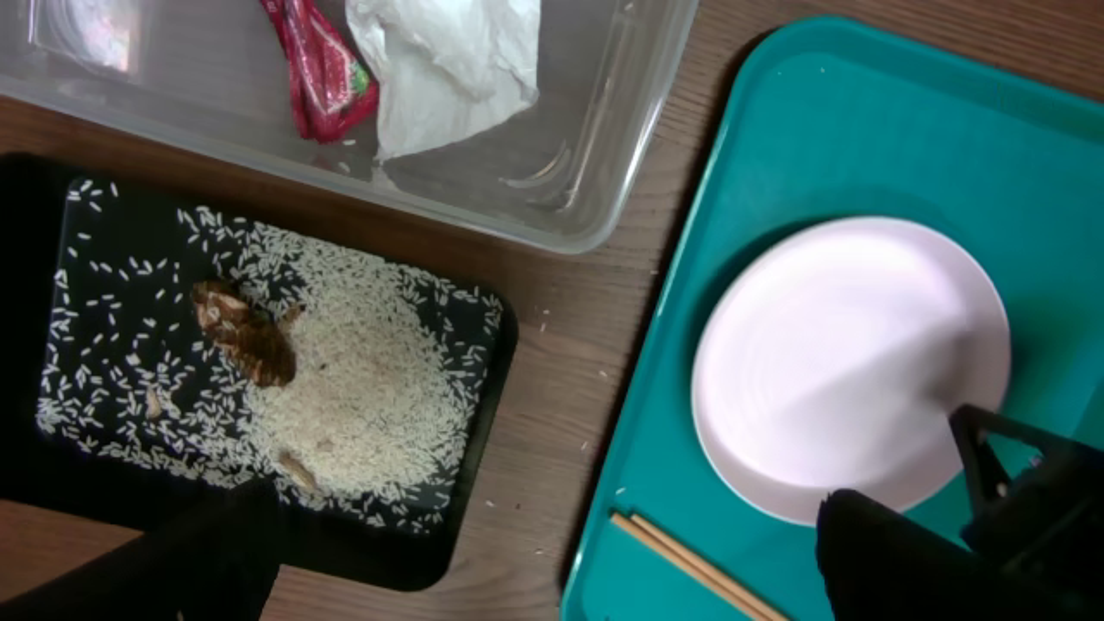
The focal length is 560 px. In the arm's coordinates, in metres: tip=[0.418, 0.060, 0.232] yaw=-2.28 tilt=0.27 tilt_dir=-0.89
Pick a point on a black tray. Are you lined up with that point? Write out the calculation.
Black tray: at (106, 490)
Spot straight below the gripper: (532, 292)
Gap right in the image ≈ -0.256 m
Gap up in the image ≈ -0.119 m
Image right, in the arm's axes = (cos(yaw), sin(yaw)) = (cos(-2.28), sin(-2.28)) = (-0.651, -0.759)
Image up, in the arm's axes = (-sin(yaw), cos(yaw)) = (0.759, -0.651)
Move = gap right × image right + gap up × image up = -0.256 × (-0.651, -0.759) + (-0.119) × (0.759, -0.651) = (0.076, 0.272) m
Goal = tip + move = (0.418, 0.060) + (0.076, 0.272) = (0.494, 0.332) m
Distance to move = √(0.076² + 0.272²) = 0.282 m
Lined up (within 0.02 m)? 0.282 ≥ 0.02, so no
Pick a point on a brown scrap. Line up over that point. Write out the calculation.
Brown scrap: at (250, 338)
Spot straight below the gripper: (532, 292)
Gap right in the image ≈ -0.154 m
Gap up in the image ≈ -0.023 m
Image right, in the arm's axes = (cos(yaw), sin(yaw)) = (cos(-2.28), sin(-2.28)) = (-0.651, -0.759)
Image up, in the arm's axes = (-sin(yaw), cos(yaw)) = (0.759, -0.651)
Move = gap right × image right + gap up × image up = -0.154 × (-0.651, -0.759) + (-0.023) × (0.759, -0.651) = (0.083, 0.132) m
Goal = tip + move = (0.418, 0.060) + (0.083, 0.132) = (0.501, 0.192) m
Distance to move = √(0.083² + 0.132²) = 0.156 m
Lined up before the move (within 0.02 m)? 0.156 ≥ 0.02, so no
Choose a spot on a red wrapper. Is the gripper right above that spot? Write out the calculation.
Red wrapper: at (335, 92)
Spot straight below the gripper: (532, 292)
Gap right in the image ≈ -0.098 m
Gap up in the image ≈ 0.105 m
Image right, in the arm's axes = (cos(yaw), sin(yaw)) = (cos(-2.28), sin(-2.28)) = (-0.651, -0.759)
Image up, in the arm's axes = (-sin(yaw), cos(yaw)) = (0.759, -0.651)
Move = gap right × image right + gap up × image up = -0.098 × (-0.651, -0.759) + 0.105 × (0.759, -0.651) = (0.143, 0.006) m
Goal = tip + move = (0.418, 0.060) + (0.143, 0.006) = (0.561, 0.066) m
Distance to move = √(0.143² + 0.006²) = 0.143 m
Lined up (within 0.02 m)? 0.143 ≥ 0.02, so no
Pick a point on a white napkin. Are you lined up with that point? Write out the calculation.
White napkin: at (445, 49)
Spot straight below the gripper: (532, 292)
Gap right in the image ≈ -0.042 m
Gap up in the image ≈ 0.123 m
Image right, in the arm's axes = (cos(yaw), sin(yaw)) = (cos(-2.28), sin(-2.28)) = (-0.651, -0.759)
Image up, in the arm's axes = (-sin(yaw), cos(yaw)) = (0.759, -0.651)
Move = gap right × image right + gap up × image up = -0.042 × (-0.651, -0.759) + 0.123 × (0.759, -0.651) = (0.121, -0.048) m
Goal = tip + move = (0.418, 0.060) + (0.121, -0.048) = (0.539, 0.012) m
Distance to move = √(0.121² + (-0.048)²) = 0.130 m
Lined up (within 0.02 m)? 0.130 ≥ 0.02, so no
